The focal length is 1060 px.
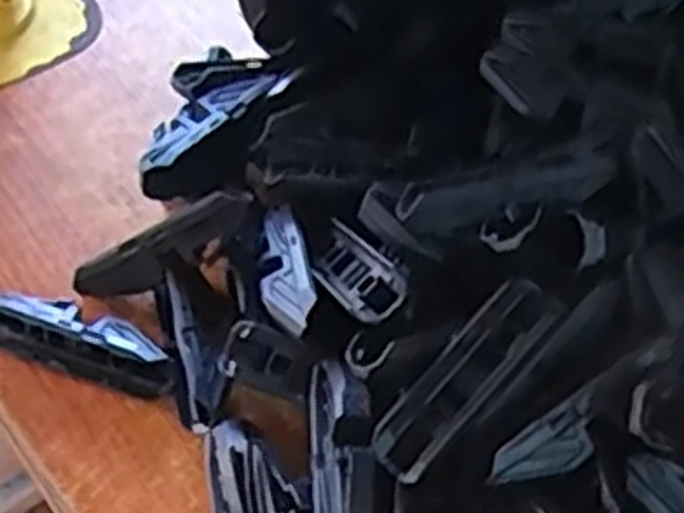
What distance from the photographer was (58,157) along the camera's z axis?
18.03 inches

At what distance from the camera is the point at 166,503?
365 millimetres

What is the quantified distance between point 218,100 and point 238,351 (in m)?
0.110

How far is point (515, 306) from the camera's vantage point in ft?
1.098

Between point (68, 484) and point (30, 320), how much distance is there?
0.203ft

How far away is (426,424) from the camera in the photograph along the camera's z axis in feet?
1.071

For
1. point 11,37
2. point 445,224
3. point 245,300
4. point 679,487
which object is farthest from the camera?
point 11,37

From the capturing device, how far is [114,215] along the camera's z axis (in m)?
0.441

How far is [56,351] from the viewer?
39.3 cm

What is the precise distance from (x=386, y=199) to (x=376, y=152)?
0.042m

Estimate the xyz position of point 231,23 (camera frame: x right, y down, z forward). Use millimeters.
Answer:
(-52, -109, 504)

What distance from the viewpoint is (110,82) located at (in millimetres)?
484

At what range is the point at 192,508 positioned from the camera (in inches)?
14.39

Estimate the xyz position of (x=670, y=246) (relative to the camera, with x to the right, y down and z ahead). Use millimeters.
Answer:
(107, -3, 339)

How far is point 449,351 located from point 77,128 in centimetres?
21.8

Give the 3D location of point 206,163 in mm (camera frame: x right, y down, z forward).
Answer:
(-52, -36, 414)

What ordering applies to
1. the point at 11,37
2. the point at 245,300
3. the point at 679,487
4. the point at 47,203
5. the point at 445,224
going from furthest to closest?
the point at 11,37 → the point at 47,203 → the point at 245,300 → the point at 445,224 → the point at 679,487

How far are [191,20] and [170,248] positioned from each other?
0.500 feet

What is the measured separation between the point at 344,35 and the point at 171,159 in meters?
0.089

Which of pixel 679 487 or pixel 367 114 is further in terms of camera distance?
pixel 367 114

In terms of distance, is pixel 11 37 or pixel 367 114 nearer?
pixel 367 114

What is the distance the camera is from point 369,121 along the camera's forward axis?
1.349 feet

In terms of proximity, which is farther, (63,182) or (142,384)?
(63,182)
